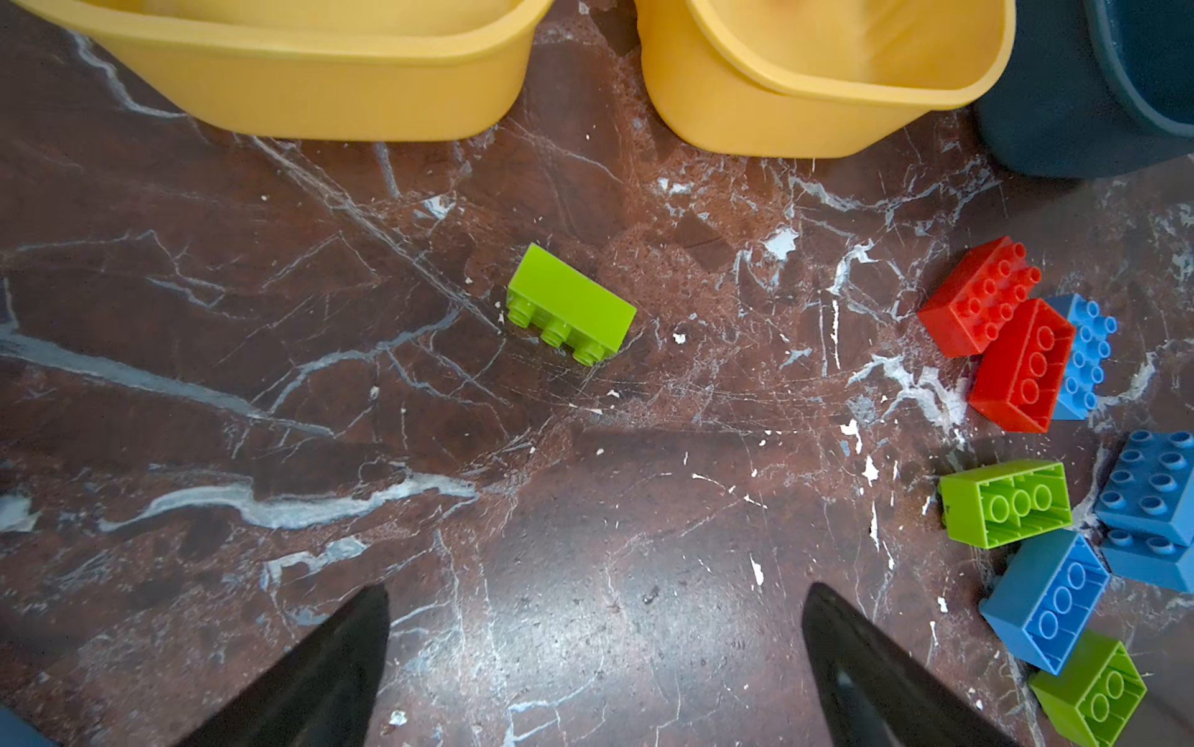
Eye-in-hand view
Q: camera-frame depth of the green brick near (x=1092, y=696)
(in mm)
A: 224 mm
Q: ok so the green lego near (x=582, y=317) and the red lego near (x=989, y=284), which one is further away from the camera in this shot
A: The red lego
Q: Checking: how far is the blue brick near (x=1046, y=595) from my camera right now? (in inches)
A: 8.8 in
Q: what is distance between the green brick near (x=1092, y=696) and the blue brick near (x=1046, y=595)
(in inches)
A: 2.2 in
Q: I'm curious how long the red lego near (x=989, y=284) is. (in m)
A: 0.072 m
